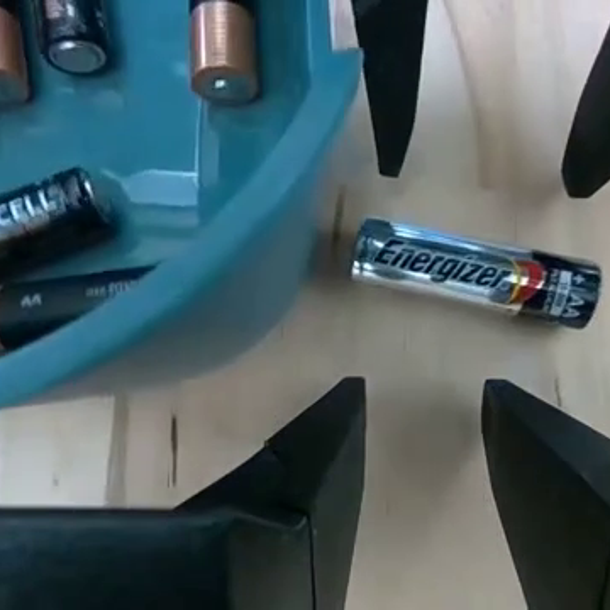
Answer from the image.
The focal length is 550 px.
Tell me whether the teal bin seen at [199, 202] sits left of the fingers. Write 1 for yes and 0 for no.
1

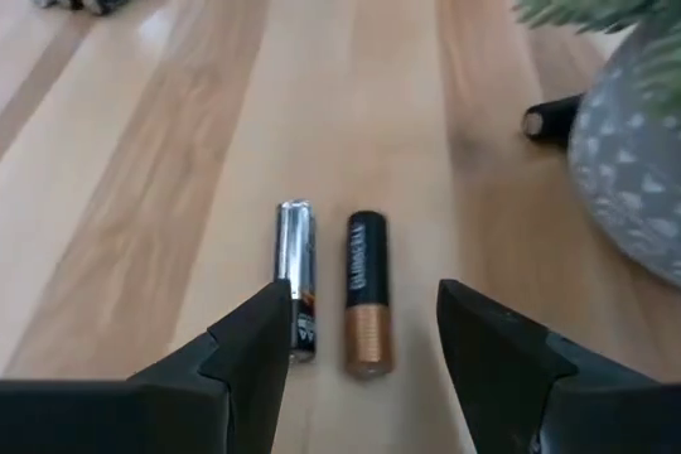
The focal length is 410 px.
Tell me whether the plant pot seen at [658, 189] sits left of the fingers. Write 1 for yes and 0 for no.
0

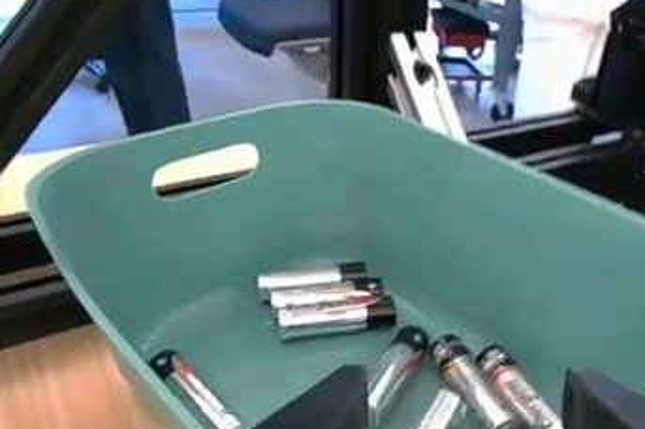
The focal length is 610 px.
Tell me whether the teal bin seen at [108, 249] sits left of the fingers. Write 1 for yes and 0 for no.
1

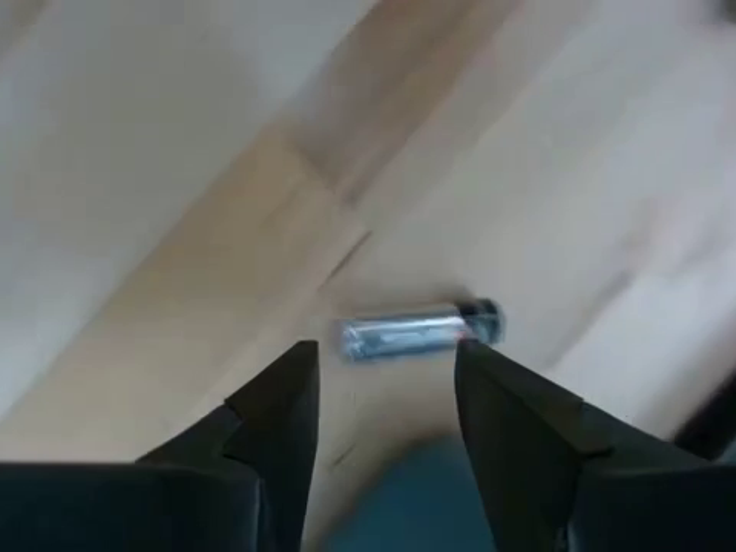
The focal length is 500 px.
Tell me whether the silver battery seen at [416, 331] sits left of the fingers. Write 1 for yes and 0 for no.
0

